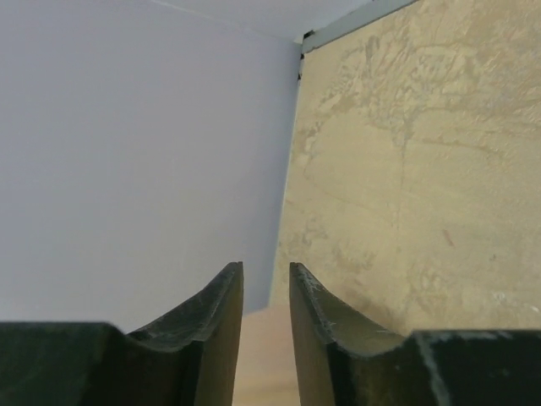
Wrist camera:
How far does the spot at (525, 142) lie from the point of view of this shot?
roughly 8.5 inches
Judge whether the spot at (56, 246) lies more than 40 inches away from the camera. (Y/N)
N
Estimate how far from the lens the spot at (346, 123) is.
roughly 15.5 inches
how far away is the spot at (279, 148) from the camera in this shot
roughly 22.5 inches
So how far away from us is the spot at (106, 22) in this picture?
roughly 18.5 inches
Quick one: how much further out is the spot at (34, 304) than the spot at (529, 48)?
roughly 10.7 inches
